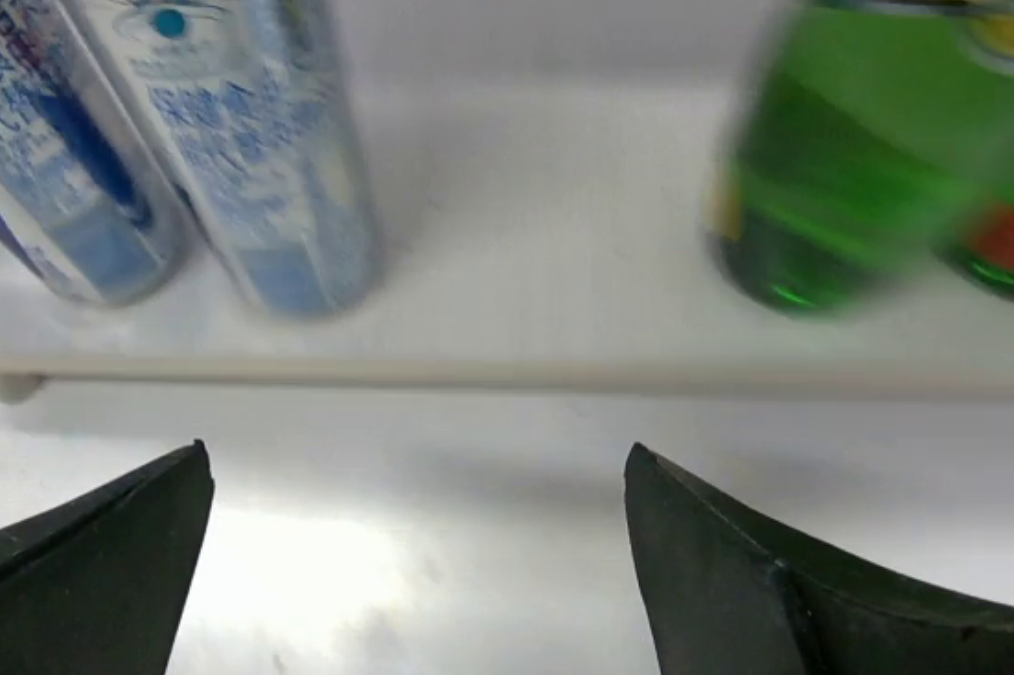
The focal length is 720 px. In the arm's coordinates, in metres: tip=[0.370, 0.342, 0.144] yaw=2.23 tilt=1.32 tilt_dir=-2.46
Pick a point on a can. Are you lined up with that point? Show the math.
Can: at (207, 32)
Spot straight below the gripper: (461, 579)
Gap right in the image ≈ -0.035 m
Gap up in the image ≈ 0.071 m
Image right, in the arm's axes = (cos(yaw), sin(yaw)) = (cos(2.23), sin(2.23)) = (-0.612, 0.790)
Image up, in the arm's axes = (-sin(yaw), cos(yaw)) = (-0.790, -0.612)
Move = gap right × image right + gap up × image up = -0.035 × (-0.612, 0.790) + 0.071 × (-0.790, -0.612) = (-0.035, -0.071) m
Target = tip + move = (0.370, 0.342) + (-0.035, -0.071) = (0.335, 0.271) m
Length of the move = √((-0.035)² + (-0.071)²) = 0.079 m
Lined up (within 0.02 m)? 0.079 ≥ 0.02, so no
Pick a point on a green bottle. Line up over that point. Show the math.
Green bottle: at (873, 153)
Spot straight below the gripper: (461, 579)
Gap right in the image ≈ 0.106 m
Gap up in the image ≈ 0.071 m
Image right, in the arm's axes = (cos(yaw), sin(yaw)) = (cos(2.23), sin(2.23)) = (-0.612, 0.790)
Image up, in the arm's axes = (-sin(yaw), cos(yaw)) = (-0.790, -0.612)
Move = gap right × image right + gap up × image up = 0.106 × (-0.612, 0.790) + 0.071 × (-0.790, -0.612) = (-0.121, 0.040) m
Target = tip + move = (0.370, 0.342) + (-0.121, 0.040) = (0.249, 0.382) m
Length of the move = √((-0.121)² + 0.040²) = 0.127 m
Lined up before moving (within 0.02 m)? 0.127 ≥ 0.02, so no
